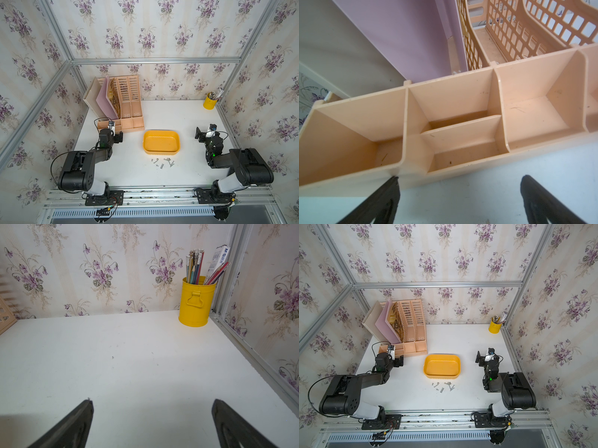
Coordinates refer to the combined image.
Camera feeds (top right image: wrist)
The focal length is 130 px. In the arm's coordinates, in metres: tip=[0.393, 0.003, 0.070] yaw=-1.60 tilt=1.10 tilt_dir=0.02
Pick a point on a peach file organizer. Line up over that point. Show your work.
Peach file organizer: at (458, 92)
Where the gripper would land: (466, 190)
Gap right in the image: about 0.000 m
Gap up in the image: about 0.068 m
Image right, in the arm's axes = (cos(yaw), sin(yaw)) = (cos(-1.60), sin(-1.60)) = (-0.029, -1.000)
Image up, in the arm's axes = (-sin(yaw), cos(yaw)) = (1.000, -0.029)
Move = gap right * image right + gap up * image up = 0.000 * (-0.029, -1.000) + 0.068 * (1.000, -0.029) = (0.068, -0.002) m
Target = tip + move = (0.393, 0.003) + (0.068, -0.002) = (0.461, 0.001) m
Length of the move = sqrt(0.068^2 + (-0.002)^2) = 0.068 m
Already lined up (within 0.02 m)? 0.068 >= 0.02, so no
